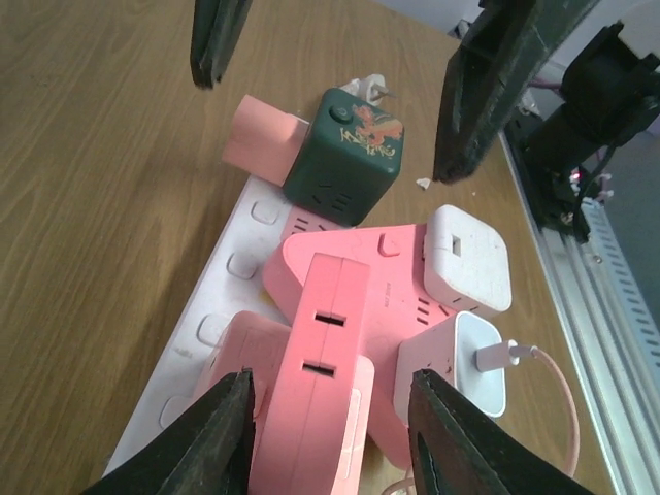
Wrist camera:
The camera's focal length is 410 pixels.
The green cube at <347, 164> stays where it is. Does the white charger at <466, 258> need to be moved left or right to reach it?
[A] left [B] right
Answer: [A] left
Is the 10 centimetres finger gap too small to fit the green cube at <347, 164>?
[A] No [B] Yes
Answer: [A] No
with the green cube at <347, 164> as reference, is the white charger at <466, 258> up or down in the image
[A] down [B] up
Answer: [A] down
